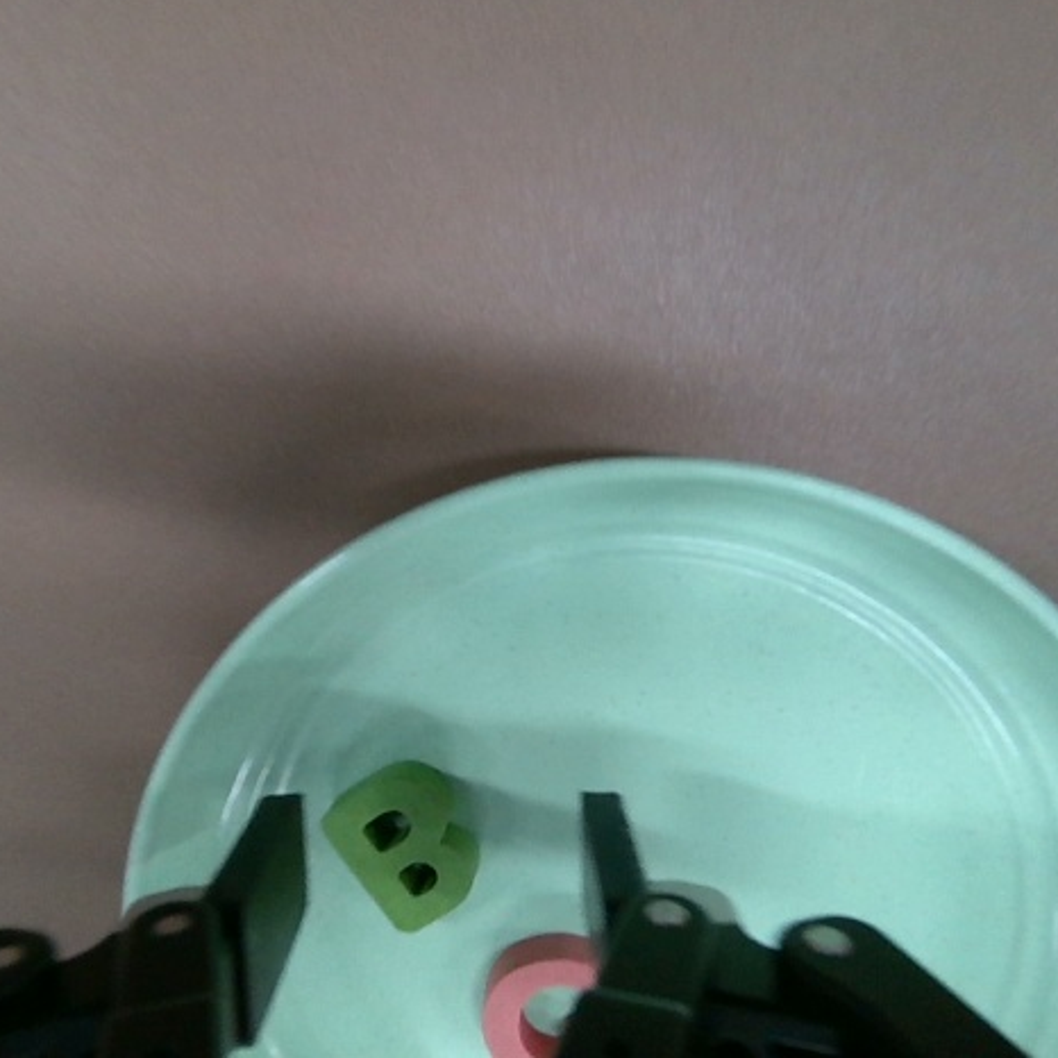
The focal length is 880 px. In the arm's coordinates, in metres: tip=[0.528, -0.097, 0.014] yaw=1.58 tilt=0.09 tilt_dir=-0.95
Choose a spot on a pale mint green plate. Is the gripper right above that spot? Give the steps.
Pale mint green plate: at (838, 716)
Going straight down, the gripper lands at: (447, 806)
Offset right in the image ≈ 0.077 m
Offset up in the image ≈ 0.017 m
Image right, in the arm's axes = (cos(yaw), sin(yaw)) = (cos(1.58), sin(1.58)) = (-0.009, 1.000)
Image up, in the arm's axes = (-sin(yaw), cos(yaw)) = (-1.000, -0.009)
Move = offset right × image right + offset up × image up = 0.077 × (-0.009, 1.000) + 0.017 × (-1.000, -0.009) = (-0.018, 0.077) m
Target = tip + move = (0.528, -0.097) + (-0.018, 0.077) = (0.510, -0.020) m
Distance to move = √((-0.018)² + 0.077²) = 0.079 m
Lined up (within 0.02 m)? 0.079 ≥ 0.02, so no
